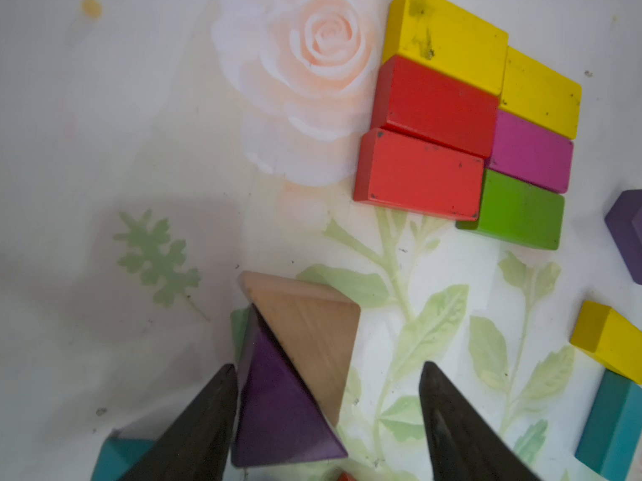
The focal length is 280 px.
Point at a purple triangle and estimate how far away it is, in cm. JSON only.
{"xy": [286, 432], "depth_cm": 9.4}
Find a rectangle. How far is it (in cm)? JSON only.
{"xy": [414, 175], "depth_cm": 12.6}
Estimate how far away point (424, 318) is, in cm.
14.7
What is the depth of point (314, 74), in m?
0.125
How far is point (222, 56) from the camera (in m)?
0.112
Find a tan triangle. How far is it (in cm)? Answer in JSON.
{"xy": [311, 317], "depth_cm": 9.7}
